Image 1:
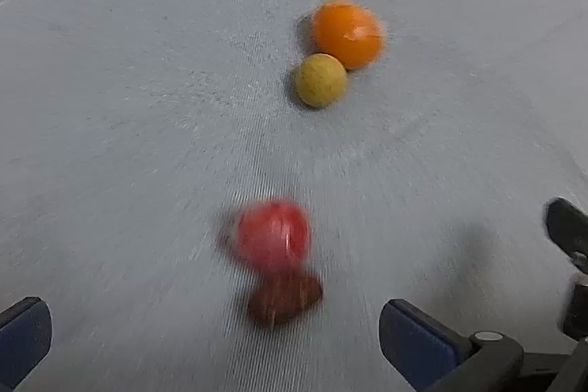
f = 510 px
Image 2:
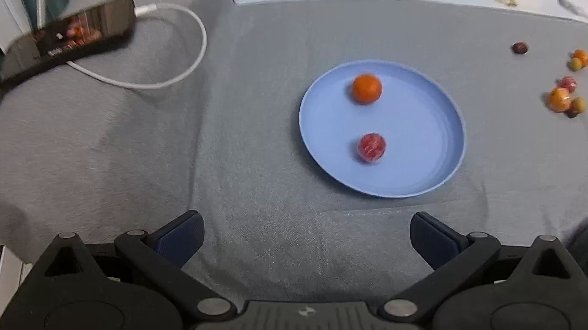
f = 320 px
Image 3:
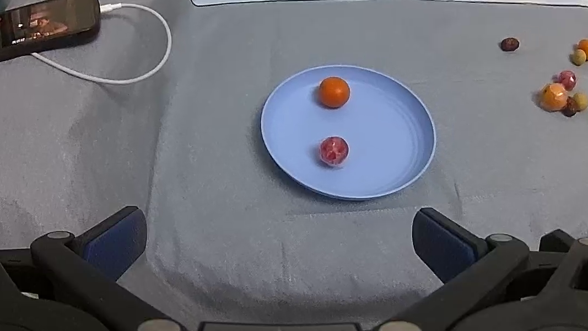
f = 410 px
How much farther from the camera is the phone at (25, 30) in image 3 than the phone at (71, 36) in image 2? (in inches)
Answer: 4.1
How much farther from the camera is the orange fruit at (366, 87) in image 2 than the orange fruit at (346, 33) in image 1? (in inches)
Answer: 5.9
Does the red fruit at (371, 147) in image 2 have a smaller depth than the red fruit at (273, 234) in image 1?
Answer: Nope.
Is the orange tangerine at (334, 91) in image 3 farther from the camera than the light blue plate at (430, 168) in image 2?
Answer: Yep.
